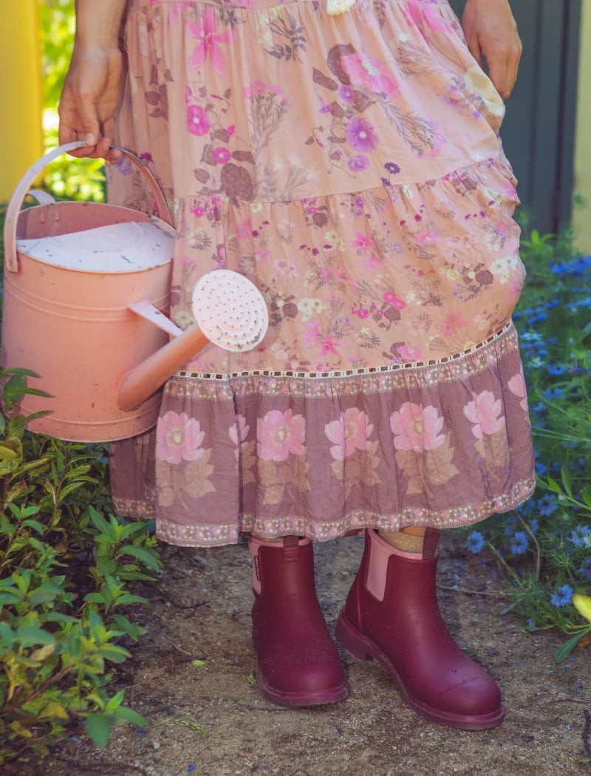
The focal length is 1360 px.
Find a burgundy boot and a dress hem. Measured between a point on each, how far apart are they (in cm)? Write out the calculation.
Burgundy boot: at (416, 637), depth ~ 165.1 cm
Dress hem: at (330, 529), depth ~ 159.7 cm
Difference across the image ~ 17.3 cm
Depth difference = 165.1 - 159.7 = 5.4 cm
Straight-line distance = sqrt(difference across the image**2 + depth difference**2) = sqrt(17.3**2 + 5.4**2) = 18.1 cm
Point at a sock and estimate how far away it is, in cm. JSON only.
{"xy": [405, 539], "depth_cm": 166.0}
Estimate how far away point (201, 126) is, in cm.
156.5
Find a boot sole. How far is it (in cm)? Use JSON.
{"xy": [420, 707], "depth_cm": 161.3}
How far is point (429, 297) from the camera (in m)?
1.575
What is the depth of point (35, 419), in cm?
157.7
